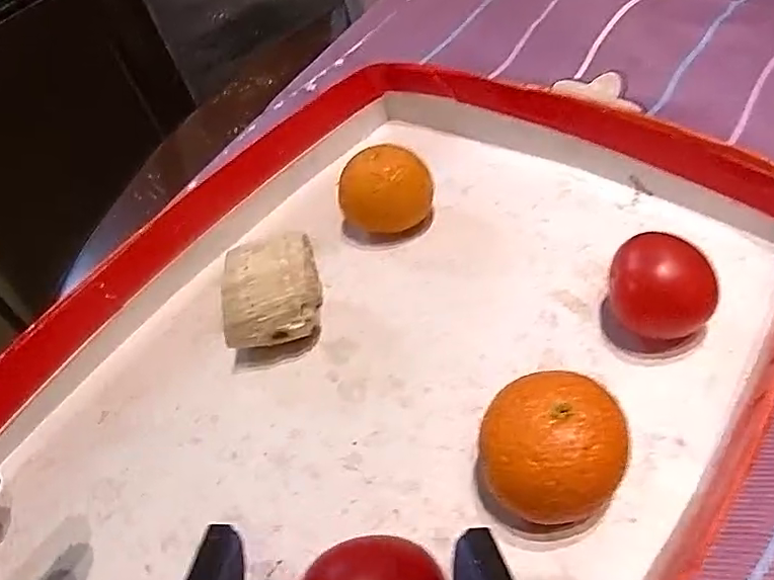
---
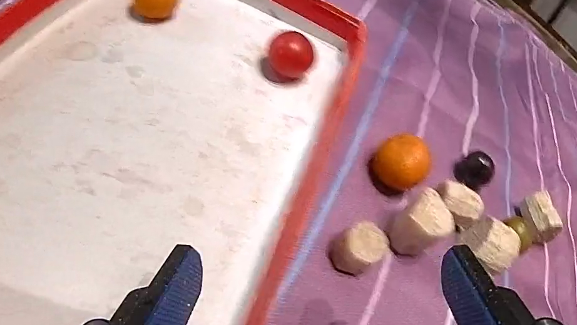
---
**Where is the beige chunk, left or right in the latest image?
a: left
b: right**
b: right

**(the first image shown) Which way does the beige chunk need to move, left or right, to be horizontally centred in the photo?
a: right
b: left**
a: right

